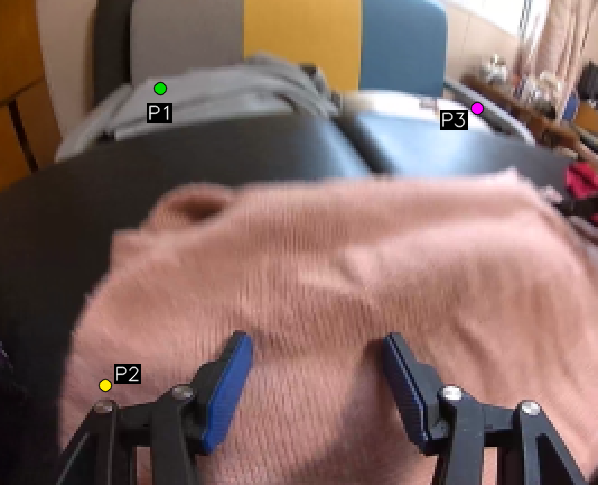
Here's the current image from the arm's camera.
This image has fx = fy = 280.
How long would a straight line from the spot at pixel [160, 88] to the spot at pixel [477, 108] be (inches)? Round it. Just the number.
40

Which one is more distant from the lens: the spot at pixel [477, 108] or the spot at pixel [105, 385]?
spot at pixel [477, 108]

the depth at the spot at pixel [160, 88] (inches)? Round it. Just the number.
24

